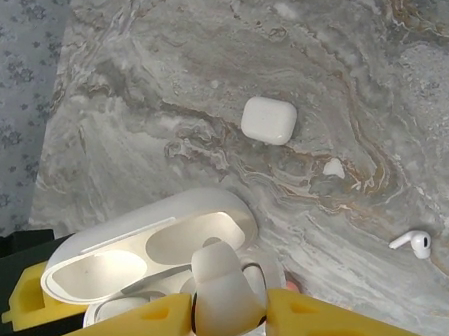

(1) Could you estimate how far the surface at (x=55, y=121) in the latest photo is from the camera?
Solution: Approx. 666 millimetres
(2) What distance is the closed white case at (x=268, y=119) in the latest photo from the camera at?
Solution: Approx. 394 millimetres
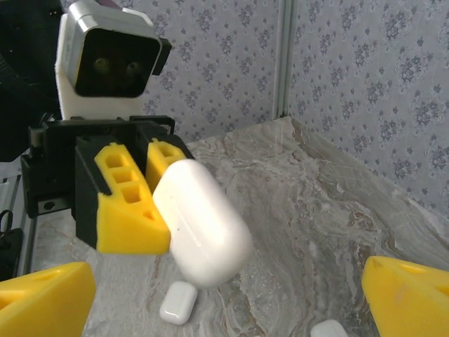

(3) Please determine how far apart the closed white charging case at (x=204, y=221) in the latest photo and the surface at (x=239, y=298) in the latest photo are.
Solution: Approx. 338 millimetres
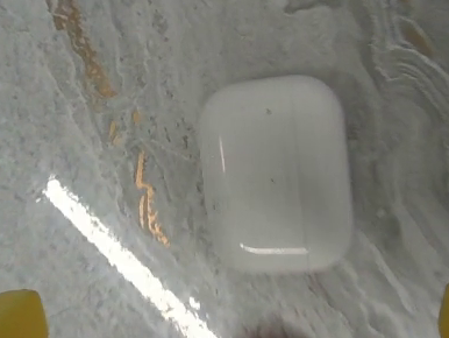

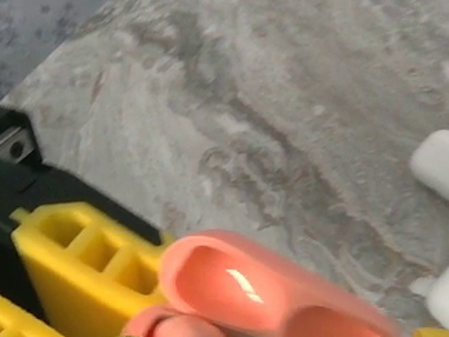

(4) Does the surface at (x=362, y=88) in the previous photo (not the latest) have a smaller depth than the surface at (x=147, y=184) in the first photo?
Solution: Yes
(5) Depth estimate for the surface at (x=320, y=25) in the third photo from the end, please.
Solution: Approx. 678 millimetres
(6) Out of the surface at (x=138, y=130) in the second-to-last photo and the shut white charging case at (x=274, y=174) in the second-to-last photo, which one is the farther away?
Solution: The surface at (x=138, y=130) in the second-to-last photo
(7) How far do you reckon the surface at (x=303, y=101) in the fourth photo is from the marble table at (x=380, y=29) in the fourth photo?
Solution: Approx. 98 millimetres
